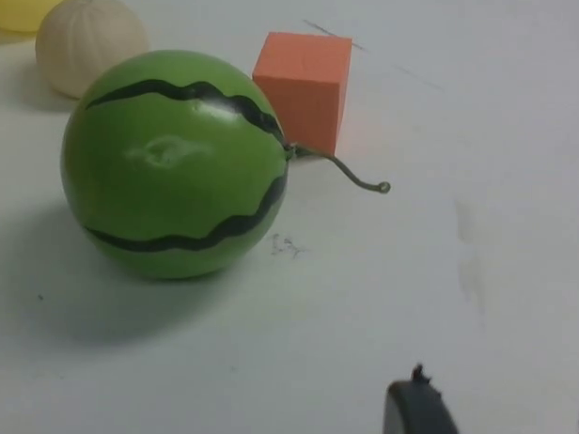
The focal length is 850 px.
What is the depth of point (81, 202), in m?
0.265
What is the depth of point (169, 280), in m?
0.297
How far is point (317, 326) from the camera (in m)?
0.277
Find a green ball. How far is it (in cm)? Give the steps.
Position in the image: (175, 158)
Endpoints: (103, 74), (245, 252)
Apparent size = √((245 - 103)² + (252 - 74)²) = 228 px
Real size ≈ 7.1 cm
Depth = focal length · real size / apparent size = 850 · 7.1 / 228 = 26.5 cm
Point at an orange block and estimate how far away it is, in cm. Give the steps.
Position in the image: (300, 75)
Endpoints: (291, 142), (305, 34)
Apparent size = √((305 - 291)² + (142 - 34)²) = 109 px
Real size ≈ 4.3 cm
Depth = focal length · real size / apparent size = 850 · 4.3 / 109 = 33.5 cm
